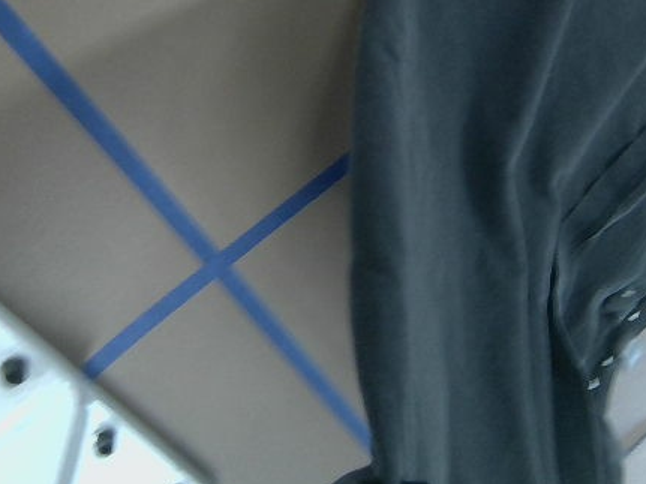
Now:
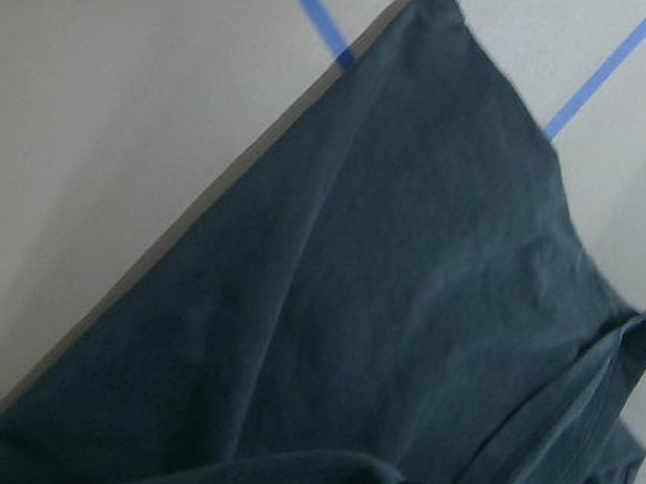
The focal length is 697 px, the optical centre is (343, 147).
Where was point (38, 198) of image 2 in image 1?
out of view
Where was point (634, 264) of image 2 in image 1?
out of view
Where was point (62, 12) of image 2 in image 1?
out of view
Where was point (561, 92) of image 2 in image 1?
out of view
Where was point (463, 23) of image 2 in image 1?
out of view
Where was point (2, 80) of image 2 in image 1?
out of view
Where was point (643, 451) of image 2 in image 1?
out of view
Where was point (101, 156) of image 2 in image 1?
out of view
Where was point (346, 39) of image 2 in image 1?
out of view
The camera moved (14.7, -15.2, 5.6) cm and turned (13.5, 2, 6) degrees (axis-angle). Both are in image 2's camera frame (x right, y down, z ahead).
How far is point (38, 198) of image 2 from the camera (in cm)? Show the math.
In image 1: out of view, so can't triangulate
Depth by eye ≈ 28.7 cm
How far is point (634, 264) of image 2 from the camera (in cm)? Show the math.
In image 1: out of view, so can't triangulate
Depth by eye ≈ 47.5 cm
